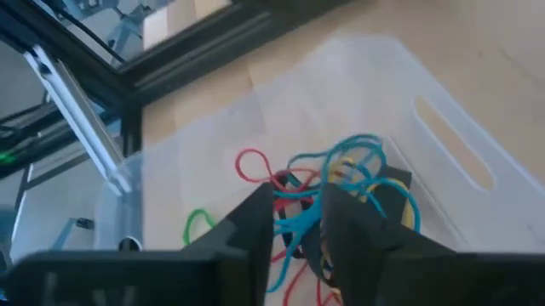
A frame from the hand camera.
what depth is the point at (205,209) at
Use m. 0.234 m
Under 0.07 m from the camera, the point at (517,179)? No
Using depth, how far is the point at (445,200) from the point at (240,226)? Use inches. 6.2 in
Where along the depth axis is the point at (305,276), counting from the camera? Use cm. 18.1 cm
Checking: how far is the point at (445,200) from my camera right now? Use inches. 6.8 in
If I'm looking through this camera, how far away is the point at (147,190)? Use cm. 26.7 cm
